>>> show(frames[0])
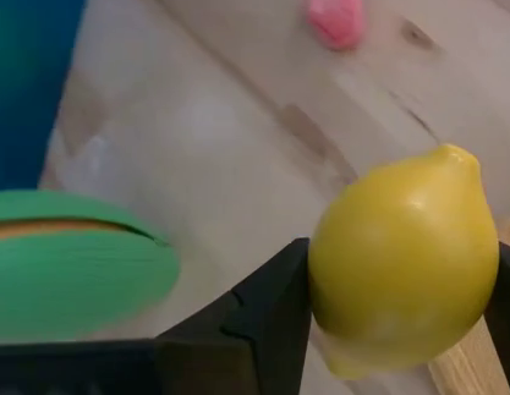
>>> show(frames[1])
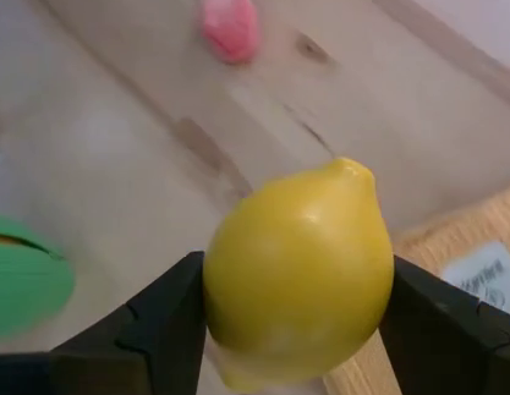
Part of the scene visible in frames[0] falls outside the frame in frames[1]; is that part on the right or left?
left
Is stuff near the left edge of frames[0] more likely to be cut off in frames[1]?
yes
